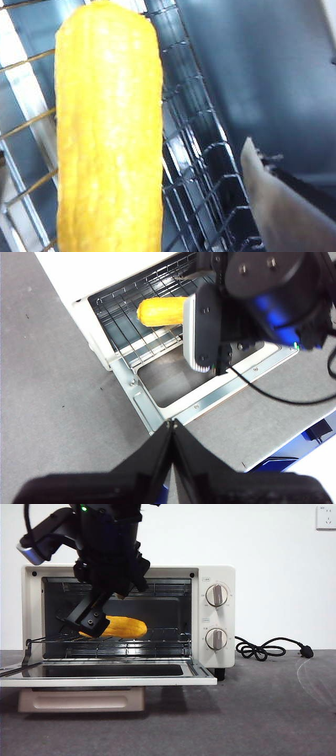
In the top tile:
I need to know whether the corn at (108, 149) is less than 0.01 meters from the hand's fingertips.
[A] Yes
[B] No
[B]
